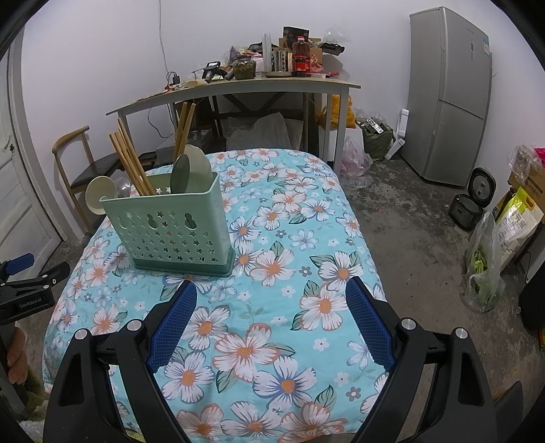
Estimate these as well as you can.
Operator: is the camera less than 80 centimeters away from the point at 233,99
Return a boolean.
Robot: False
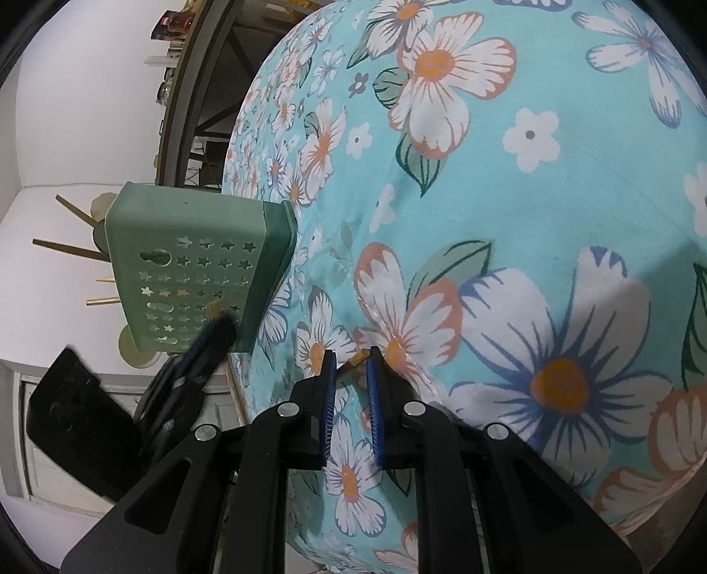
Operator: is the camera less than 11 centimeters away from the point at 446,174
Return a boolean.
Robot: True
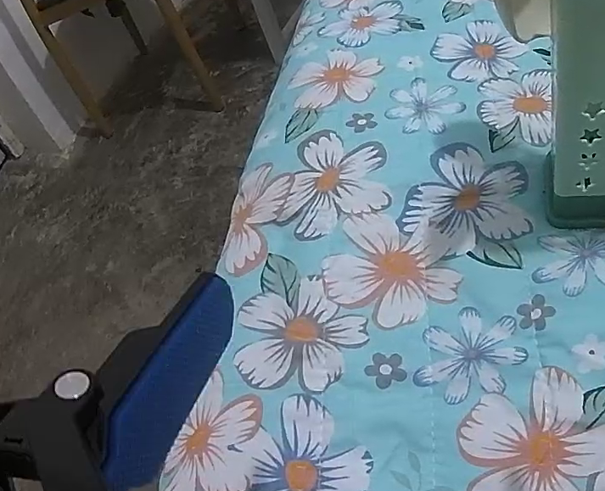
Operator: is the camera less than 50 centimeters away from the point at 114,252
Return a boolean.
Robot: False
